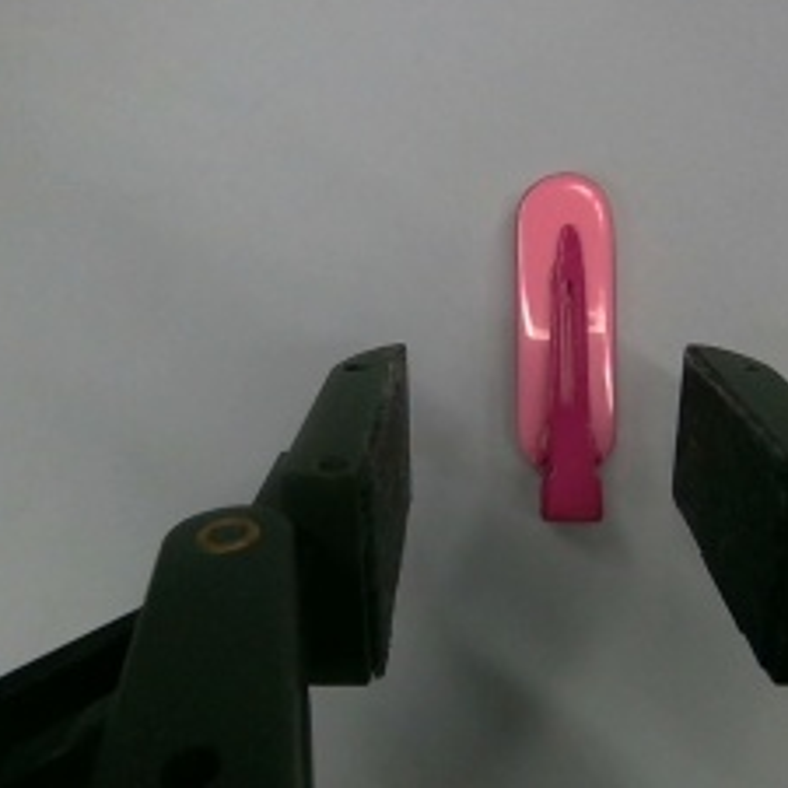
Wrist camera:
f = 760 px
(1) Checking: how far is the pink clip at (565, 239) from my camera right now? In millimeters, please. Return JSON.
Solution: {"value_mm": 113}
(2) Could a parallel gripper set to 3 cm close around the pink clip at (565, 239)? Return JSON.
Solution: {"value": true}
